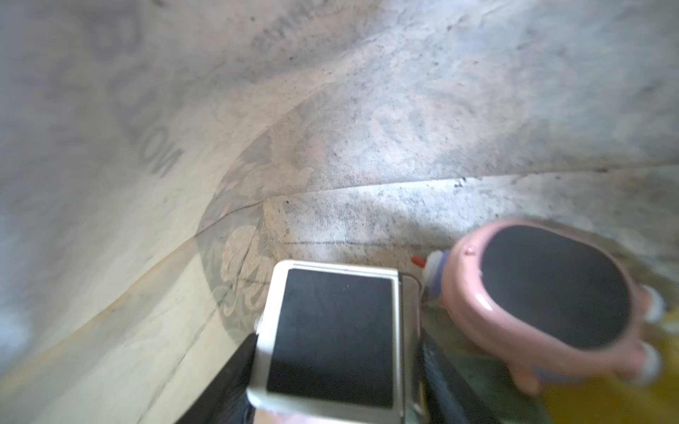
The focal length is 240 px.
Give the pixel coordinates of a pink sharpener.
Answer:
[551, 293]

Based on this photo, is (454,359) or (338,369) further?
(454,359)

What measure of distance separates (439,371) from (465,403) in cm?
1.2

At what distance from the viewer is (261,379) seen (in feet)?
0.25

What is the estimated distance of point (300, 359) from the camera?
0.08m

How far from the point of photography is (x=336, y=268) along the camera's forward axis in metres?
0.09

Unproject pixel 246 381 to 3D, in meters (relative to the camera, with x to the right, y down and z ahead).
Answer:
(-0.030, 0.054, 0.080)

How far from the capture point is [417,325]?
86mm

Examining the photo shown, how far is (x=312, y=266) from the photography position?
0.09 m

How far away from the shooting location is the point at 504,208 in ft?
0.50

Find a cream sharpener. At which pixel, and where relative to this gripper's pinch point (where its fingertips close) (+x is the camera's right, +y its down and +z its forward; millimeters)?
[332,334], offset (-2, -12, -16)

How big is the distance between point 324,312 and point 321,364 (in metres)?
0.01

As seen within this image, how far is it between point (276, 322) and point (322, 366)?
20 millimetres

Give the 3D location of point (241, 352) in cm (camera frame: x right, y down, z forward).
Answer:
(-3.3, 4.5, 8.1)

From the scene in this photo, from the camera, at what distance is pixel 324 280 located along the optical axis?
0.283 ft

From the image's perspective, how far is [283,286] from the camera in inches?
3.41
